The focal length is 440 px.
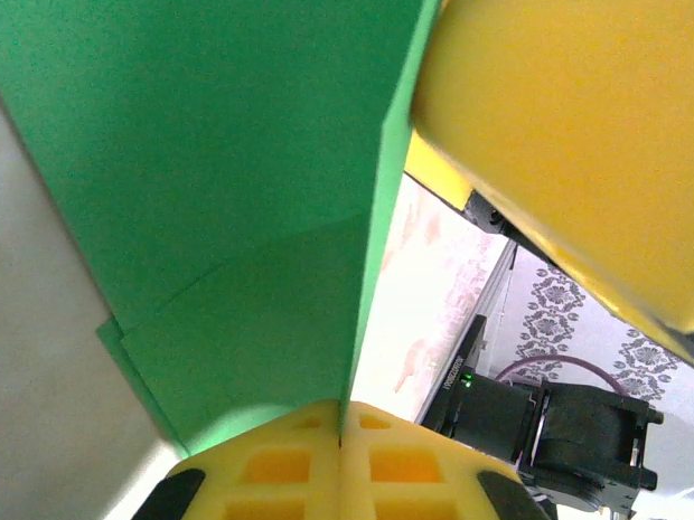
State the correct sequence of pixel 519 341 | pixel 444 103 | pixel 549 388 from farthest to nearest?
pixel 519 341 → pixel 549 388 → pixel 444 103

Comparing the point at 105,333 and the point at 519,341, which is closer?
the point at 105,333

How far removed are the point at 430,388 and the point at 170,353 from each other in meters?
0.282

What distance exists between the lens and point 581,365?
656 mm

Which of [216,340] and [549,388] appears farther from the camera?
[549,388]

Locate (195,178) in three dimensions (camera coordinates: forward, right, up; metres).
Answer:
(0.057, -0.020, 0.011)

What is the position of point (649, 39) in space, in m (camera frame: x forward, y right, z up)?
(0.038, 0.026, 0.019)

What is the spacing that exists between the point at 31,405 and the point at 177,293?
2.5 cm

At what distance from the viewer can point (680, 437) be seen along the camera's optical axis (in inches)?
12.31

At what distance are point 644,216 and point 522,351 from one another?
72.3 cm

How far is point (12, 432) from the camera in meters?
0.060

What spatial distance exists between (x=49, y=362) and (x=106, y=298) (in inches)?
0.47

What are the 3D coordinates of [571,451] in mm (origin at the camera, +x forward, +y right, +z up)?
(318, 162, -138)

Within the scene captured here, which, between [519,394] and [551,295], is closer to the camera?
[519,394]

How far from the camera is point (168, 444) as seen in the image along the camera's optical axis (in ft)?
0.292

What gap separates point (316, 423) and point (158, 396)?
0.099 feet

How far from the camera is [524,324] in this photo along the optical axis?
0.681 metres

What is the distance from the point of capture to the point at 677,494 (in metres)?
0.288

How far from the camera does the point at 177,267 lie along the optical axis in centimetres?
6.6

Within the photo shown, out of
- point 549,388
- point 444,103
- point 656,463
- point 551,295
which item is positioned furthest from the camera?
point 551,295

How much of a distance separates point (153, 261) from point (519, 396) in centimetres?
36.8

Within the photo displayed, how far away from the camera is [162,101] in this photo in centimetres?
5.0

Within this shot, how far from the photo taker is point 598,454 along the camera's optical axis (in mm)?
312
